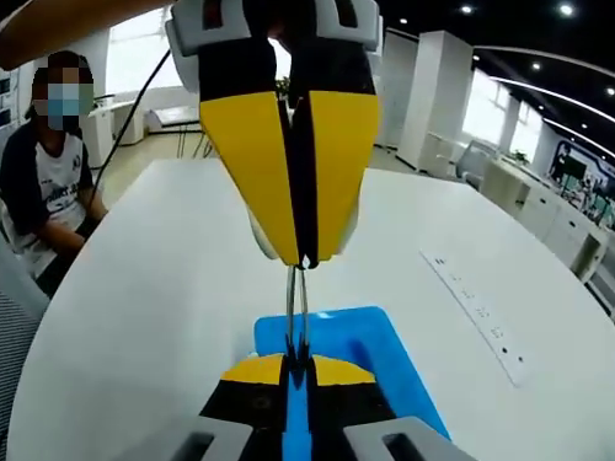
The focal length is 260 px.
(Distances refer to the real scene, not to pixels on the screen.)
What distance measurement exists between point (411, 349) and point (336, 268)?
0.506 feet

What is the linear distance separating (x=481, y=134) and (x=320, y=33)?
539.5 cm

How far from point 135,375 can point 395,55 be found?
16.420 ft

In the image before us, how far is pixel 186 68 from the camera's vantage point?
0.063 meters

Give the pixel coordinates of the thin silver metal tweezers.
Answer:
(297, 309)

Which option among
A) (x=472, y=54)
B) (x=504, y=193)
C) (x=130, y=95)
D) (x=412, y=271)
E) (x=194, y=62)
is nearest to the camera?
(x=194, y=62)

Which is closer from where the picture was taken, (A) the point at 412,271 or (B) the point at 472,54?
(A) the point at 412,271

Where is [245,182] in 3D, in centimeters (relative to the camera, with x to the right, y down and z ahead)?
(-1.5, -1.2, 6.3)

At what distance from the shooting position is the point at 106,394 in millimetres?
146

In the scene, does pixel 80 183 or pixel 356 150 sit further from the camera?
pixel 80 183

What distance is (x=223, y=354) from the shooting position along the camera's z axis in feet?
0.726

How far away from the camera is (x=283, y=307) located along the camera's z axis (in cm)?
28.8

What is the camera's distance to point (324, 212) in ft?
0.223

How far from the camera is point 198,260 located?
33.2 centimetres

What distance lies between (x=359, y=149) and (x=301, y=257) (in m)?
0.034

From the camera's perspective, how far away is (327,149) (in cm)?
6.6

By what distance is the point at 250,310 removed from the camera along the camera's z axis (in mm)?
275

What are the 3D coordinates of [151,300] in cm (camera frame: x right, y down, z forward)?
(-18.1, 8.0, 25.6)
